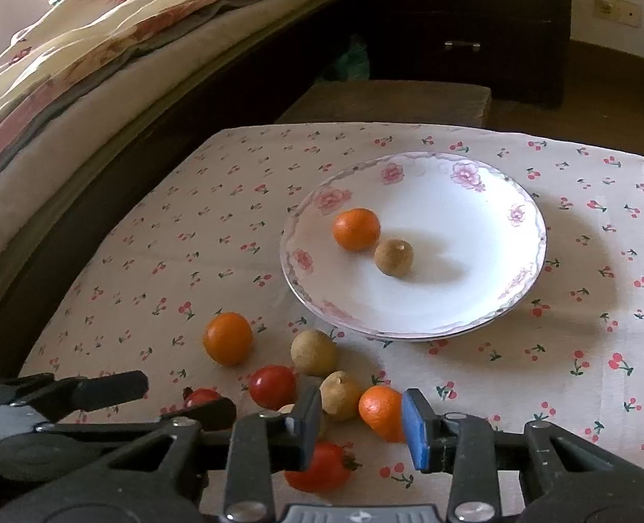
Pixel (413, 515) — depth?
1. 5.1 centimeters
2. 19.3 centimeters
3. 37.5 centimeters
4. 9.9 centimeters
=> 1. 5.1 centimeters
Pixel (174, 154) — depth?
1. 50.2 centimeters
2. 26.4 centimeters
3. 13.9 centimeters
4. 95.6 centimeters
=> 1. 50.2 centimeters
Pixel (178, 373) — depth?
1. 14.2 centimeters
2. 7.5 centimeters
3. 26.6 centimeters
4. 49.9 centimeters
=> 3. 26.6 centimeters
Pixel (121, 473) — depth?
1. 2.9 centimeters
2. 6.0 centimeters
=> 2. 6.0 centimeters
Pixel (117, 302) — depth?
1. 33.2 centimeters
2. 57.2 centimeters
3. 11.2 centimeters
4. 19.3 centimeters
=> 1. 33.2 centimeters
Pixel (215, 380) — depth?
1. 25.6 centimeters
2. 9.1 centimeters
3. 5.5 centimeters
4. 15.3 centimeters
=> 1. 25.6 centimeters
